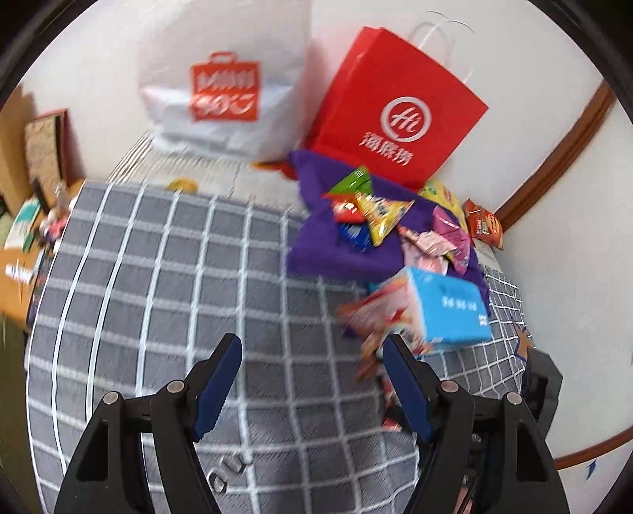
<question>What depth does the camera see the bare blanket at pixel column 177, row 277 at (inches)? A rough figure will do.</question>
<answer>8 in.</answer>
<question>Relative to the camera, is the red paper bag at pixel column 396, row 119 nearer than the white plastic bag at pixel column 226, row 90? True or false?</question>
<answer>False.</answer>
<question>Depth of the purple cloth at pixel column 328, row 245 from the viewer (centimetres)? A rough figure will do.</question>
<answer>24 cm.</answer>
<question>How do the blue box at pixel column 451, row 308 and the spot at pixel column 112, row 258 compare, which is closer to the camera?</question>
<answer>The spot at pixel column 112, row 258.</answer>
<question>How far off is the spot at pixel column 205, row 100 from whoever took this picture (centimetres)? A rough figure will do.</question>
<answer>22 cm.</answer>
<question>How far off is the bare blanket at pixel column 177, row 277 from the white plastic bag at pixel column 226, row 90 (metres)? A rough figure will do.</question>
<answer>0.23 m.</answer>
